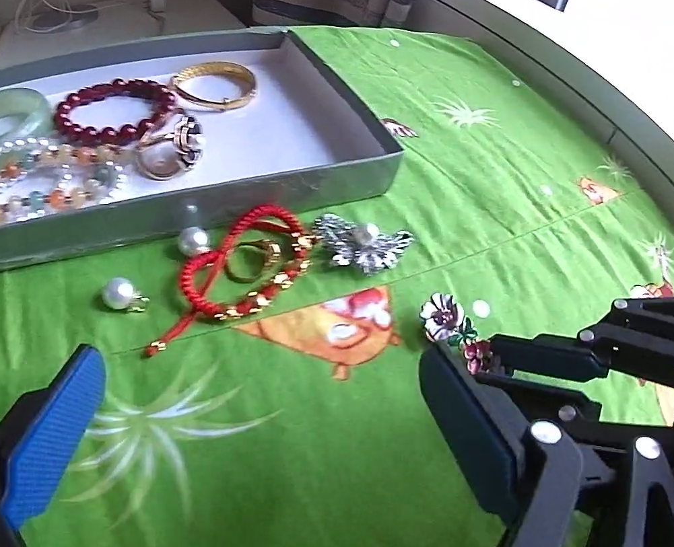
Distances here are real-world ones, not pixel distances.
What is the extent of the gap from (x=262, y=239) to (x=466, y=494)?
0.152 meters

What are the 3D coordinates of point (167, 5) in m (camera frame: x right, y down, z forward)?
(-0.352, -0.593, 0.719)

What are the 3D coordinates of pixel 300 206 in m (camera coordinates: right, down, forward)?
(-0.019, -0.035, 0.213)

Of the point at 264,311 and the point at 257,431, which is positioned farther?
the point at 264,311

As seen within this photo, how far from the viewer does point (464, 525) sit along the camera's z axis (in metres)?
0.143

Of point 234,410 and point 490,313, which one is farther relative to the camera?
point 490,313

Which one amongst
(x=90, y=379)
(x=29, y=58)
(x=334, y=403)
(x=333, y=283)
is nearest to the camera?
(x=90, y=379)

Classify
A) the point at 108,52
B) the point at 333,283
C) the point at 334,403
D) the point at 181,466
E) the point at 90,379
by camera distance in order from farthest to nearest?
1. the point at 108,52
2. the point at 333,283
3. the point at 334,403
4. the point at 181,466
5. the point at 90,379

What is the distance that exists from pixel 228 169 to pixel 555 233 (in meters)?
0.225

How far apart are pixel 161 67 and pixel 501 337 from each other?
290mm

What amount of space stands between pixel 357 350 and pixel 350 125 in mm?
150

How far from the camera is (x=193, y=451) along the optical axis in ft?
0.449

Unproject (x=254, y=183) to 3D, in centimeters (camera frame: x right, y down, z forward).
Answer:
(-3.7, -4.1, 18.3)

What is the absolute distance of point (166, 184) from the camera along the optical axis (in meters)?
0.208

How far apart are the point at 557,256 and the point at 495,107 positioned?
0.189 m

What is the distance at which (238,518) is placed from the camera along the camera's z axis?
5.00 inches

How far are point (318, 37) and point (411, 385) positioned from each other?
1.135ft

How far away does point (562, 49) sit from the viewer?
40.8cm

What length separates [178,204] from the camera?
17.2 centimetres

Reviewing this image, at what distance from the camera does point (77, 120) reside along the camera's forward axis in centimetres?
22.3

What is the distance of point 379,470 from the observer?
0.150 meters

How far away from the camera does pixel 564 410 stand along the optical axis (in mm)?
139
